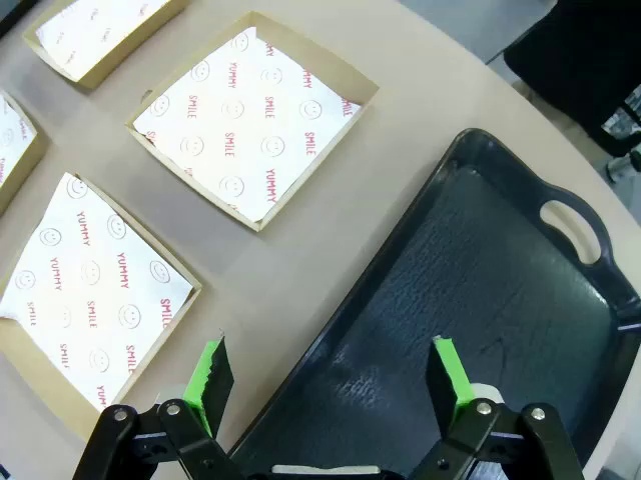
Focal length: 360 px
**From the camera, how far is the spot at pixel 36,67?
[1] 0.478 m
[2] 0.252 m**
2

**how far between the spot at pixel 143,15 and the spot at pixel 39,362
[1] 0.324 m
[2] 0.529 m**
1

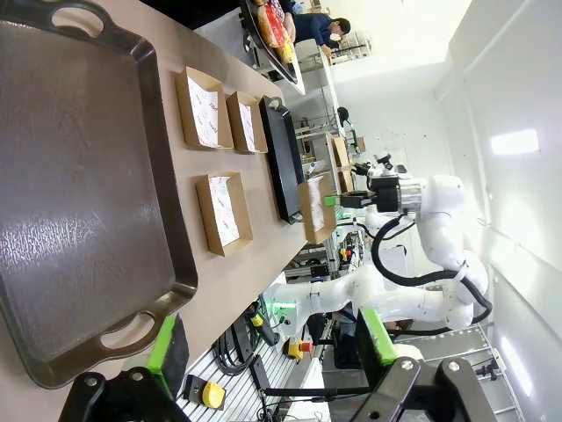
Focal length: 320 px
**From the camera, how far is the spot at pixel 345,360?
[1] 3.246 m
[2] 1.628 m
[3] 0.817 m
[4] 6.469 m**
1

**how far between the spot at pixel 335,301 and the spot at pixel 423,202
[1] 0.108 m
[2] 0.238 m
[3] 0.523 m**
3

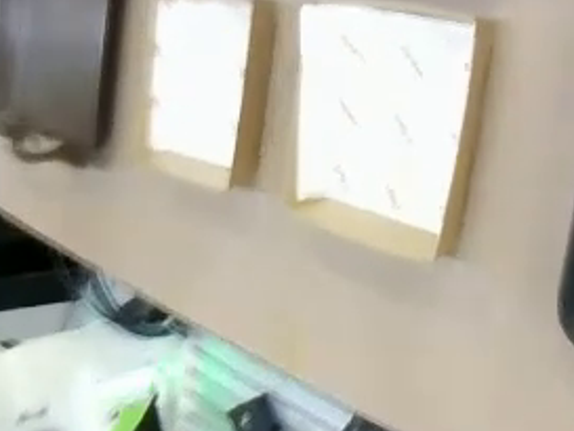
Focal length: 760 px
**From the camera, how far is the spot at pixel 85,11?
[1] 0.480 m
[2] 0.752 m**
2

**how far between the spot at pixel 318,72 and the spot at pixel 173,207
[1] 0.098 m
[2] 0.205 m
[3] 0.047 m**
2

